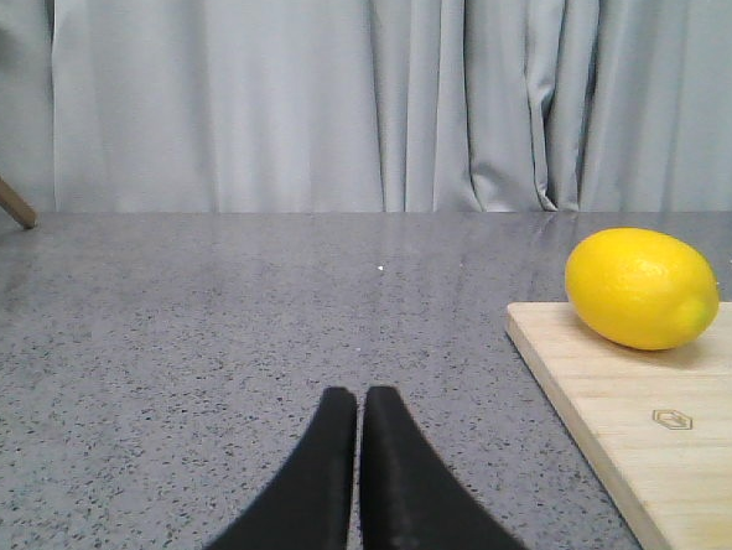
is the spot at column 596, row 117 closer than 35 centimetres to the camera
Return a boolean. false
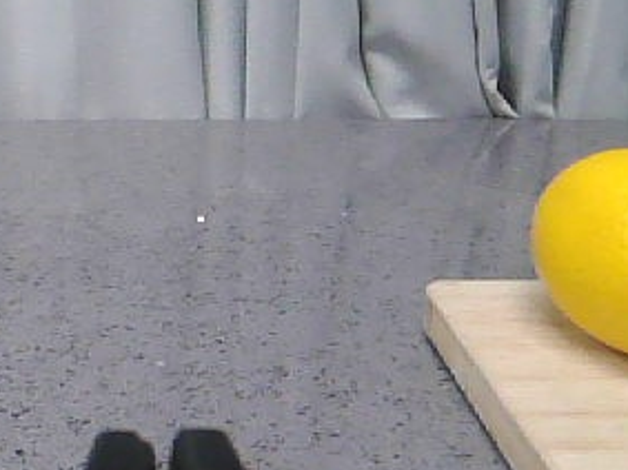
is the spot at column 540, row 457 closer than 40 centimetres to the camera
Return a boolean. true
